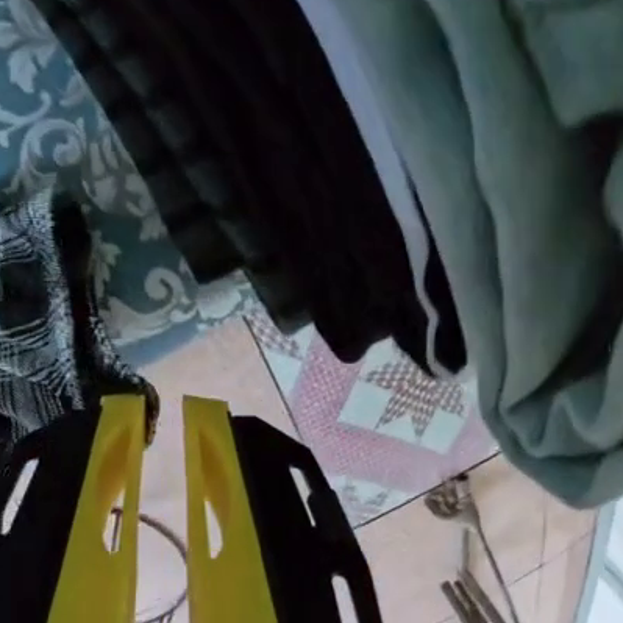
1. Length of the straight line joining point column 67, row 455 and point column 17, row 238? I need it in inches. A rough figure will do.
5 inches
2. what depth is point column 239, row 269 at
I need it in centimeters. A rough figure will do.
18 centimeters
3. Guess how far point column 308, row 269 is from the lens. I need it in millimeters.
160 millimeters
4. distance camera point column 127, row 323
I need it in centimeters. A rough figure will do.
20 centimeters
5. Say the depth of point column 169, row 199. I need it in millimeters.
162 millimeters
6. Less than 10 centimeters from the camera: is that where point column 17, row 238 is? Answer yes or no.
no
